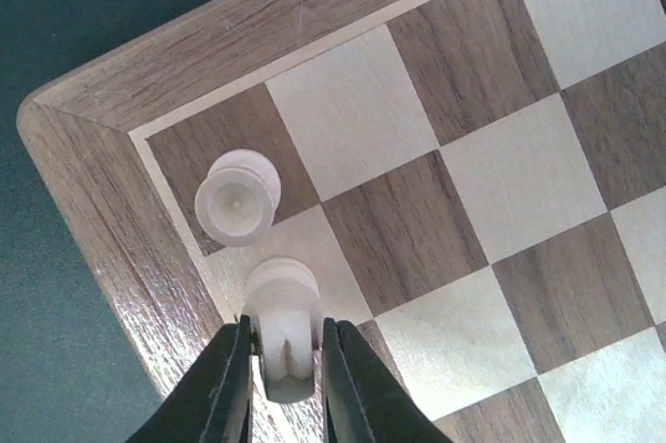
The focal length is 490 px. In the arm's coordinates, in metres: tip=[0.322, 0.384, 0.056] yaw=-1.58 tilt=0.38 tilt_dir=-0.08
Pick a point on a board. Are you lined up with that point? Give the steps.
Board: at (450, 81)
Spot straight below the gripper: (287, 348)
Gap right in the image: about 0.037 m
Gap up in the image: about 0.053 m
Image right, in the arm's axes = (cos(yaw), sin(yaw)) = (cos(-1.58), sin(-1.58)) = (-0.009, -1.000)
Image up, in the arm's axes = (-sin(yaw), cos(yaw)) = (1.000, -0.009)
Move = gap right * image right + gap up * image up = 0.037 * (-0.009, -1.000) + 0.053 * (1.000, -0.009) = (0.053, -0.037) m
Target = tip + move = (0.322, 0.384) + (0.053, -0.037) = (0.375, 0.347) m
Distance to move = sqrt(0.053^2 + (-0.037)^2) = 0.065 m
Lined up (within 0.02 m)? 0.065 >= 0.02, so no
